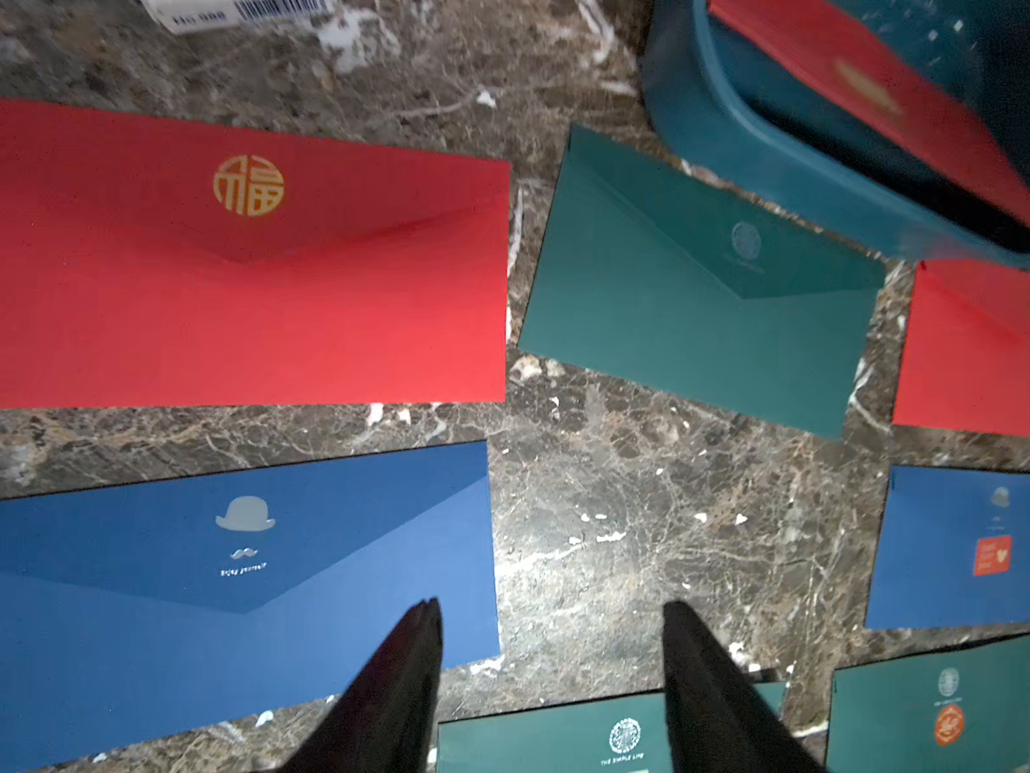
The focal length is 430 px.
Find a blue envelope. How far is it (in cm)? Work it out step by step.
Pixel: (147, 610)
Edges: (204, 476), (235, 717)
Size in pixels = sqrt((235 - 204)**2 + (717 - 476)**2) = 243 px
Physical size ~ 11.0 cm
Depth = focal length * physical size / size in pixels = 430 * 11.0 / 243 = 19.5 cm
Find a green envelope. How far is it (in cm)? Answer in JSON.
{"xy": [691, 296], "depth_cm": 24.5}
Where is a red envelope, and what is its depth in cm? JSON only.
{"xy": [163, 261], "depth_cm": 18.1}
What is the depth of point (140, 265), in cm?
17.9
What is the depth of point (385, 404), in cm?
20.9
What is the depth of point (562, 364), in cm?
22.9
